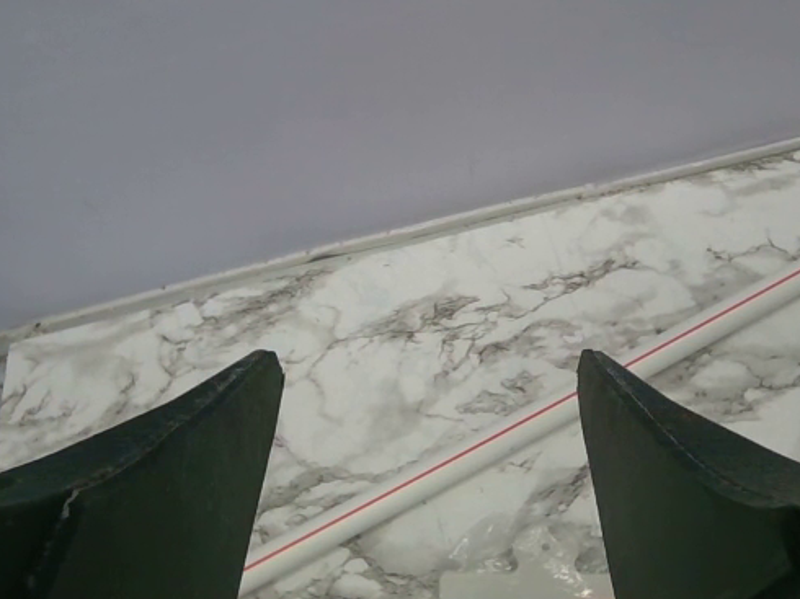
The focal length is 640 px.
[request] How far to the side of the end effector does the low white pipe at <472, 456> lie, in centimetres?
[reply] right 1.8 centimetres
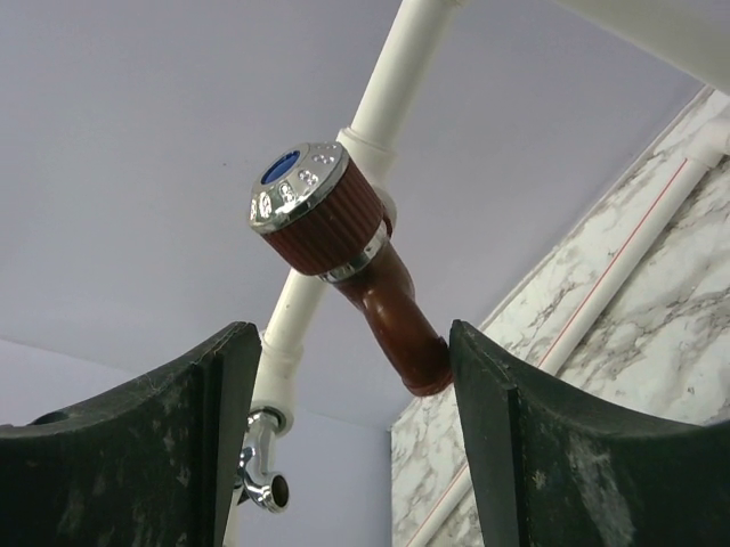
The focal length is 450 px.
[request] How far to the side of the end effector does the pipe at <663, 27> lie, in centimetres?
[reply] right 15.6 centimetres
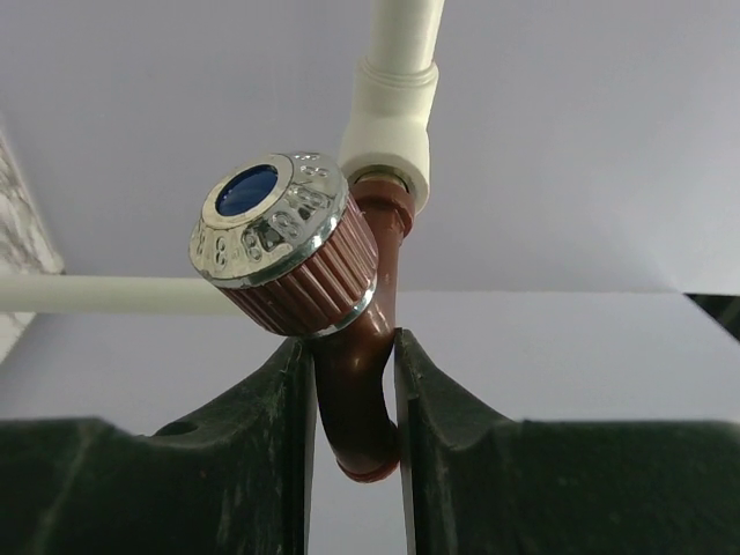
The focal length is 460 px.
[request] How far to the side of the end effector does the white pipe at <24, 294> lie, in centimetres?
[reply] left 21.6 centimetres
